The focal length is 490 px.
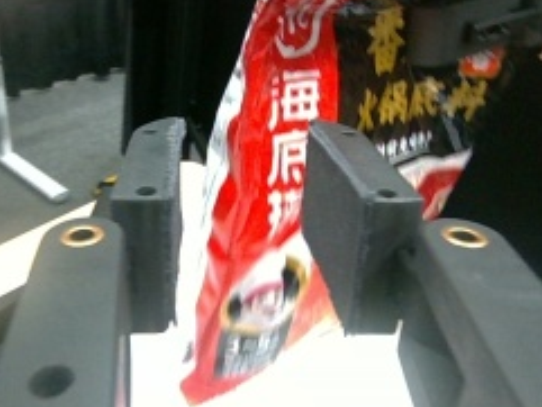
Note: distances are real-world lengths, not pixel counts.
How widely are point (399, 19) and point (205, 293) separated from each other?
0.412 ft

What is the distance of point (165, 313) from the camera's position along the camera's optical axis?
84 mm

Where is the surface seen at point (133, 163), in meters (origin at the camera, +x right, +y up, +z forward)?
(-0.026, 0.008, 0.090)

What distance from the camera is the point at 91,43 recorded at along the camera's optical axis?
2.40 m

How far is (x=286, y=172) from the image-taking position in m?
0.17

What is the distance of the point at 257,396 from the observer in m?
0.36

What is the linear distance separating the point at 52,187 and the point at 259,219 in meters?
1.60

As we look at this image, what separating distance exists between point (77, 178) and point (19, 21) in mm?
898

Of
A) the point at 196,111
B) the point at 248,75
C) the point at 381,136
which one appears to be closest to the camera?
the point at 248,75

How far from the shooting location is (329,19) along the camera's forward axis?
0.16 meters

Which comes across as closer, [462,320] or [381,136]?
[462,320]

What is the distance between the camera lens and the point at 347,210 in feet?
0.29

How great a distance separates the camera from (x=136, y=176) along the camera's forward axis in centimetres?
8.5

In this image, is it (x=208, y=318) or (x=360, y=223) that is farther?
(x=208, y=318)

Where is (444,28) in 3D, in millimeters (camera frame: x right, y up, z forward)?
(62, 63, 181)

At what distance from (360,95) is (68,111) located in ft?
7.36

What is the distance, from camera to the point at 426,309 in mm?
78

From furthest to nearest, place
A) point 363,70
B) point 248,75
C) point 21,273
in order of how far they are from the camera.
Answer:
point 21,273, point 363,70, point 248,75

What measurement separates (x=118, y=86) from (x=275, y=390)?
2.43 m

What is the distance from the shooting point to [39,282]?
61 millimetres

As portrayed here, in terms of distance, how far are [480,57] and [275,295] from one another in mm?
133

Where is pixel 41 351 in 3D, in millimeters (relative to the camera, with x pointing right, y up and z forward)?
(-25, -16, 50)

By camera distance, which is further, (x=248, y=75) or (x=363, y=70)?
(x=363, y=70)
